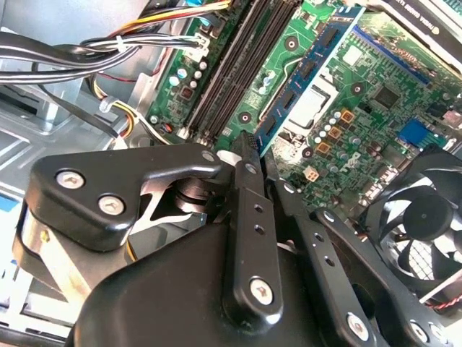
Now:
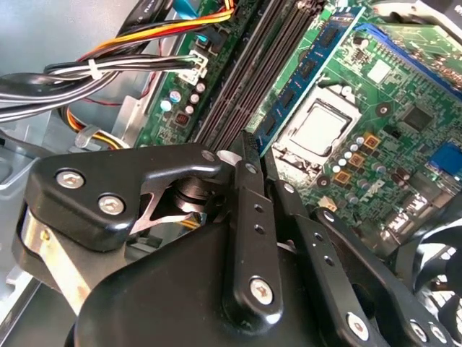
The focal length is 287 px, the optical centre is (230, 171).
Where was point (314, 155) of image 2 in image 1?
[298, 127]
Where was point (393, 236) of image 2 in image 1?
[369, 202]
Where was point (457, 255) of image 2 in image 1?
[413, 206]
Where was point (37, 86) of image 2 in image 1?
[76, 55]
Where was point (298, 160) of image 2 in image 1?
[285, 131]
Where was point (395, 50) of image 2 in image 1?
[364, 36]
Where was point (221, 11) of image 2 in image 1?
[221, 1]
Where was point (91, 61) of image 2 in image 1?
[118, 37]
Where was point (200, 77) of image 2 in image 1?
[203, 56]
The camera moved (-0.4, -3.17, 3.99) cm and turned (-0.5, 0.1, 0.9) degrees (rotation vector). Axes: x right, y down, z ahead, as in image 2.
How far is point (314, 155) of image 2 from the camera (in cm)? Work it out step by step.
In image 1: (298, 127)
Lens distortion: small
Without the rotation = (298, 127) rotated by (0.5, -0.1, -0.9) degrees = (297, 123)
Disparity in y = 123 - 155 = -32 px
Pixels from centre = 123 - 171 = -48 px
Depth = (focal length × move down - pixels from centre × move ahead) / disparity = (287 × (-3.17) - (-48) × 3.99) / (-32) = (-909.79 - (-191.52)) / (-32) = -718.27 / (-32) = 22.4 cm
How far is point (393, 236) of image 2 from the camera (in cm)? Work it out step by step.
In image 1: (369, 202)
Lens distortion: small
Without the rotation = (369, 202) rotated by (0.5, -0.1, -0.9) degrees = (369, 197)
Disparity in y = 197 - 236 = -39 px
Pixels from centre = 197 - 171 = 26 px
Depth = (focal length × move down - pixels from centre × move ahead) / disparity = (287 × (-3.17) - 26 × 3.99) / (-39) = (-909.79 - 103.74) / (-39) = -1013.53 / (-39) = 26.0 cm
